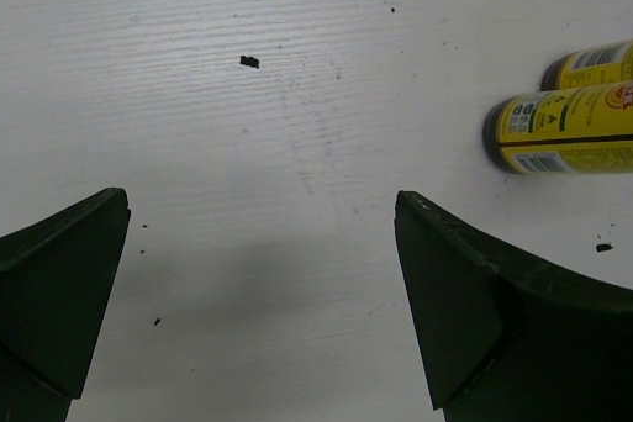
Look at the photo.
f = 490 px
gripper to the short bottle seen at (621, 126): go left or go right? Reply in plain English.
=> Relative to the gripper, the short bottle seen at (621, 126) is on the right.
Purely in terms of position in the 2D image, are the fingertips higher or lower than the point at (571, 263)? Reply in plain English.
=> In the 2D image, the fingertips appear higher than the point at (571, 263).
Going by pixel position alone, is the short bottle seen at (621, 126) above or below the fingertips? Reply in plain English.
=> The short bottle seen at (621, 126) appears above the fingertips in the shot.
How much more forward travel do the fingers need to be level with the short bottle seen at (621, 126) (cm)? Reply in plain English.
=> The along-axis distance from the fingertips to the short bottle seen at (621, 126) works out to 4.4cm.
